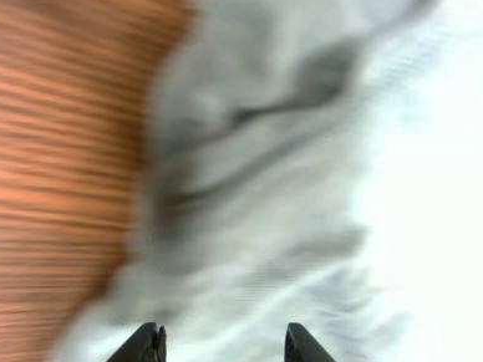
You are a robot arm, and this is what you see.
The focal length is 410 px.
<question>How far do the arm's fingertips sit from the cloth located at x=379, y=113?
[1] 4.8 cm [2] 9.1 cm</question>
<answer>2</answer>
